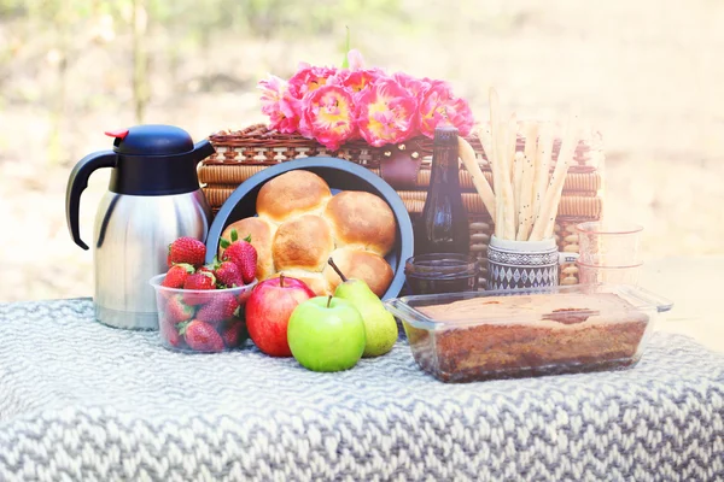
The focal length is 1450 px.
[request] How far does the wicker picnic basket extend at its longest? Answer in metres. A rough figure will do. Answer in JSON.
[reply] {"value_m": 0.4}
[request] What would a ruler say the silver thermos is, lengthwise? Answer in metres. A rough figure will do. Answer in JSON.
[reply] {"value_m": 0.2}
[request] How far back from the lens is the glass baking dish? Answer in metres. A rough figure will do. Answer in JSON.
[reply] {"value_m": 1.3}
